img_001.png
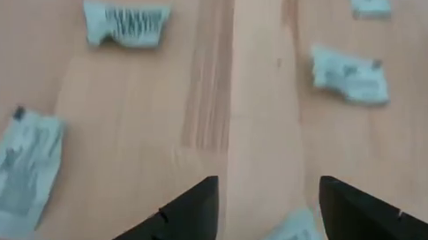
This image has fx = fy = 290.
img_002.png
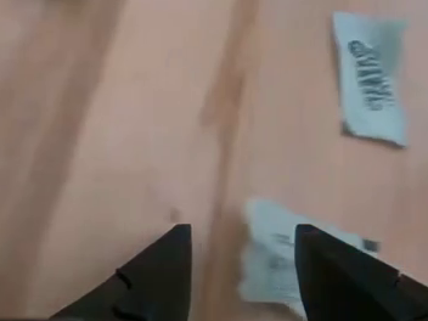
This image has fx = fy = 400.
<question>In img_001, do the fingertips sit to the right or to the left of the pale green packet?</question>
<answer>right</answer>
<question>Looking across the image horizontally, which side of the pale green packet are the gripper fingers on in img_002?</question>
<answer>left</answer>
